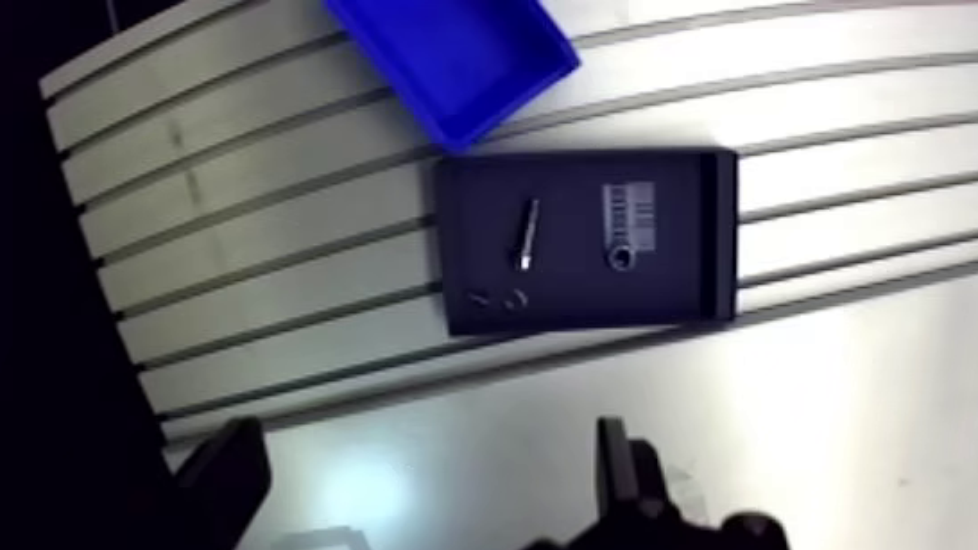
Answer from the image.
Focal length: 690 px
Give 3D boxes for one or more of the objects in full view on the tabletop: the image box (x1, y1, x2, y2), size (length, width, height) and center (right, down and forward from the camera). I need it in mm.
1. black tray: [435, 149, 738, 335], [207, 129, 24], [69, -23, 484] mm

